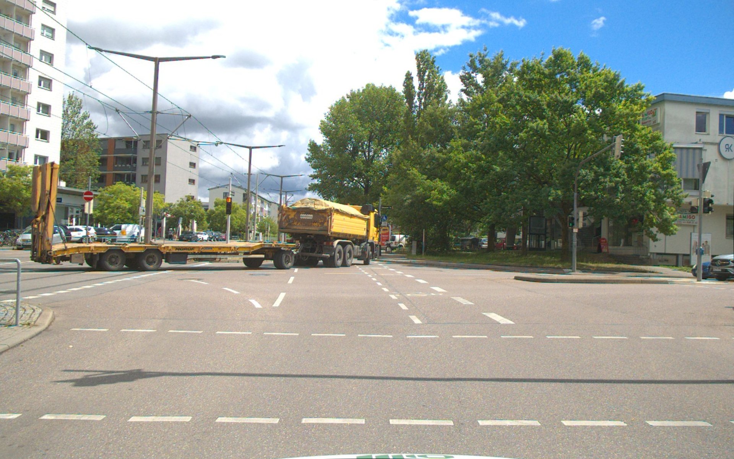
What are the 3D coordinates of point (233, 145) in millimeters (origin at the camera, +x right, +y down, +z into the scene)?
(-13659, -7457, 60432)

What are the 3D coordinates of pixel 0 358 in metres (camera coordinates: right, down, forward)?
(-4.18, 1.42, 6.92)

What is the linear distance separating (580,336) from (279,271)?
17141 millimetres

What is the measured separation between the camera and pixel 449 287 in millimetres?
17484

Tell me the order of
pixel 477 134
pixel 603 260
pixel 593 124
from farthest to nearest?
1. pixel 477 134
2. pixel 603 260
3. pixel 593 124

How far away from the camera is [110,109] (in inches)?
1120

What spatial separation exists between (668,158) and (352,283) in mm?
24254

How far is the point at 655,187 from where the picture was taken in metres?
34.4

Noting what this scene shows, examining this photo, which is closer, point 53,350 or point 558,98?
point 53,350

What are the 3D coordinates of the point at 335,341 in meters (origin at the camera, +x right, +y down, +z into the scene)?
(-0.52, 1.52, 8.53)

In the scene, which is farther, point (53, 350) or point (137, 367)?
point (53, 350)

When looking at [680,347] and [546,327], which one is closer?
[680,347]

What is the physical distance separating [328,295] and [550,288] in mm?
6873

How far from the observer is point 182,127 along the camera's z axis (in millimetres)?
30818

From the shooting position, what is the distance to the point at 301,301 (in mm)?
13223

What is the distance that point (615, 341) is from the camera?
8.73 meters

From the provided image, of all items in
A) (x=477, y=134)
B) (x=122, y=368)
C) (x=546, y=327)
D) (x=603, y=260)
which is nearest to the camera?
(x=122, y=368)

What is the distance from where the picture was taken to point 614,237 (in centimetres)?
4646

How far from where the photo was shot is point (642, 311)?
12.3 meters

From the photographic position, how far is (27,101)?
6653 cm

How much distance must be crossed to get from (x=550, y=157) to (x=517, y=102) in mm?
3678

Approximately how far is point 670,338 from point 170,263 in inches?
719

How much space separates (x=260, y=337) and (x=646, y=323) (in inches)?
255
